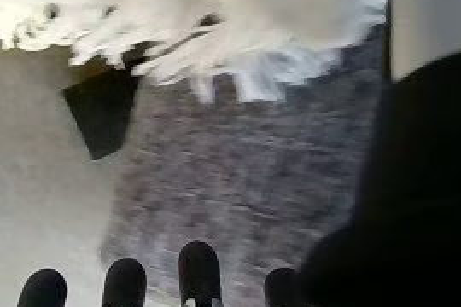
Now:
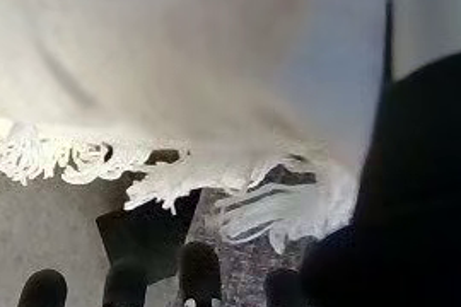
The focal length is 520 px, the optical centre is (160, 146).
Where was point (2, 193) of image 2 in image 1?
out of view
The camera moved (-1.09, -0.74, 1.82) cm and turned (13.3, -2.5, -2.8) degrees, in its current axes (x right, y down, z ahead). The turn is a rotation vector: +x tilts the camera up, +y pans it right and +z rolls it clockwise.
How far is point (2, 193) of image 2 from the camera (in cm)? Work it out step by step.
In image 1: out of view, so can't triangulate
Estimated depth: about 40.1 cm
